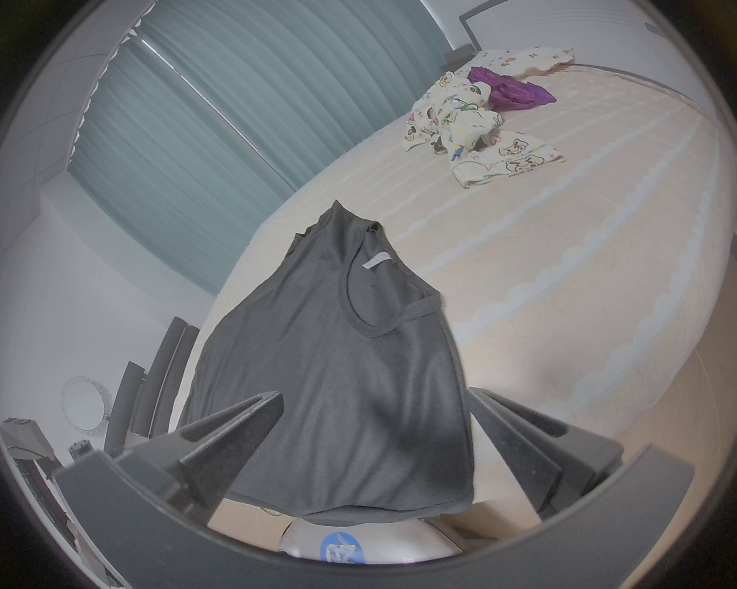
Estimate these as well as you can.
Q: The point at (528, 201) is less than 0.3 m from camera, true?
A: yep
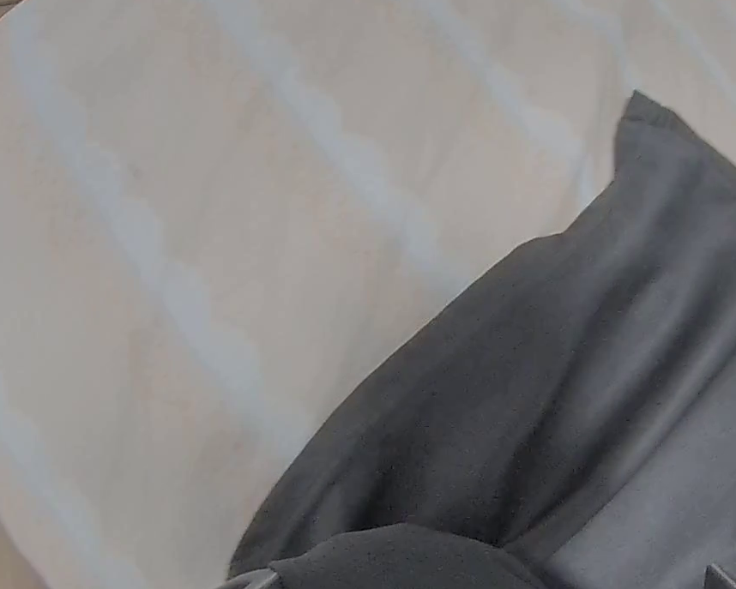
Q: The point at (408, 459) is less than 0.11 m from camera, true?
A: nope
